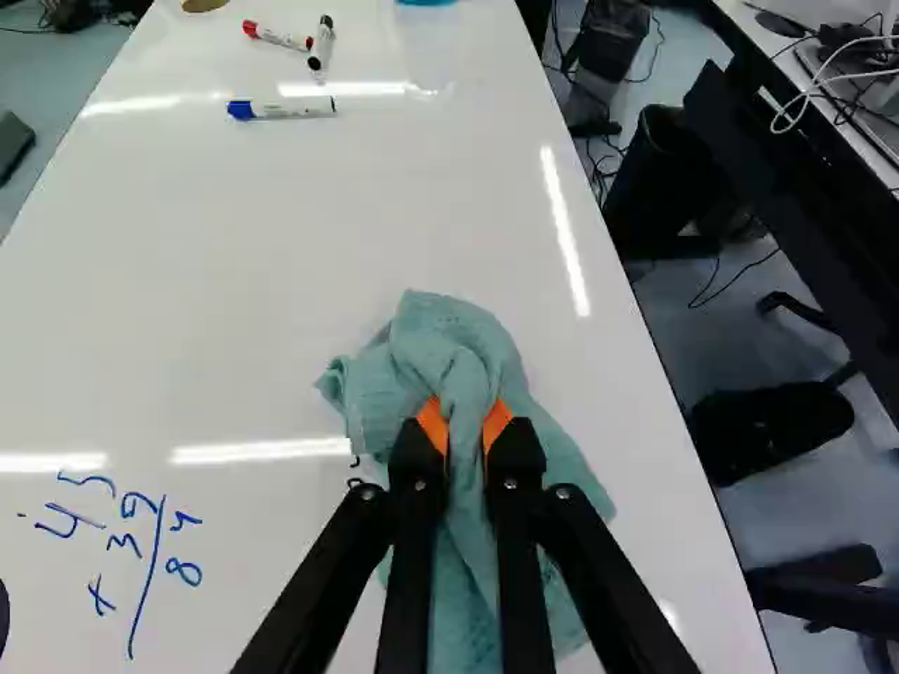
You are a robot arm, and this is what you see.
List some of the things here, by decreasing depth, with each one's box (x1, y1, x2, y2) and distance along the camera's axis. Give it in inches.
black trash bin: [603, 104, 726, 258]; 42.1 in
red whiteboard marker: [242, 20, 313, 52]; 18.0 in
black whiteboard marker: [308, 14, 334, 72]; 17.4 in

